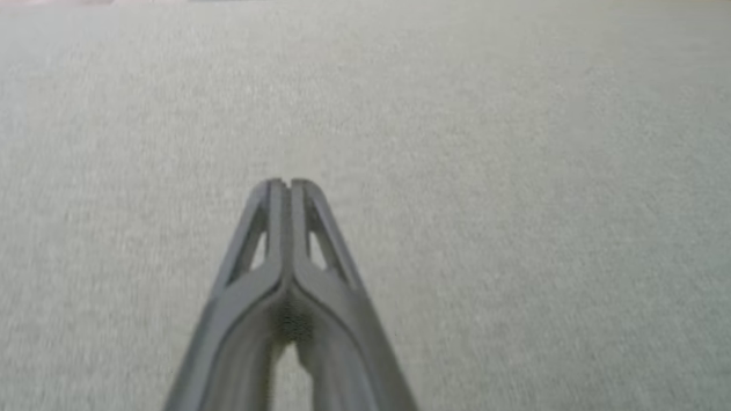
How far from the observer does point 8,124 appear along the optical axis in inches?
11.70

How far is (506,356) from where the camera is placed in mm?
238

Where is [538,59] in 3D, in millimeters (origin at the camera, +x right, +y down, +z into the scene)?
(122, -105, 414)

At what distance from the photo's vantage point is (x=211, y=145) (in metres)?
0.297

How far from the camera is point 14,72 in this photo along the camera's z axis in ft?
1.137

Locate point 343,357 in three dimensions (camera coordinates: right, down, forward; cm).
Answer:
(-0.3, 1.8, 7.2)

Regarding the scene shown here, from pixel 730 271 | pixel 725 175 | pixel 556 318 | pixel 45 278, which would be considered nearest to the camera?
pixel 45 278

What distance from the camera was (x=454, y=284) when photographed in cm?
25.5

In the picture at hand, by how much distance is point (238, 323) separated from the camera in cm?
7.2

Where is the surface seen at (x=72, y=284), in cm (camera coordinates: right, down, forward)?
(-12.1, 3.3, 22.4)

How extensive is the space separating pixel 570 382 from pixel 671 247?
0.316ft

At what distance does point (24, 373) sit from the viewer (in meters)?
0.197

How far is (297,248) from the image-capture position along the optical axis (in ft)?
0.278

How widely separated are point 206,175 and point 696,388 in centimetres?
22.8

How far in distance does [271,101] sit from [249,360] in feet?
0.919

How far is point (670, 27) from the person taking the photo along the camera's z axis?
0.497 m

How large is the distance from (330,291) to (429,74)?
12.60 inches

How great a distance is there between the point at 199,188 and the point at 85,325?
86mm

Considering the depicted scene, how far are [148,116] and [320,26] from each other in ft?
0.594

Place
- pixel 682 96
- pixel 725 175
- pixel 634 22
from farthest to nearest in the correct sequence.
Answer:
pixel 634 22 > pixel 682 96 > pixel 725 175

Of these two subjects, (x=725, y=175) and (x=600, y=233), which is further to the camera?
(x=725, y=175)

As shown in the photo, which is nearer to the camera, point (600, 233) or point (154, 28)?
point (600, 233)

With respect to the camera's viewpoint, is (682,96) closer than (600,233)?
No
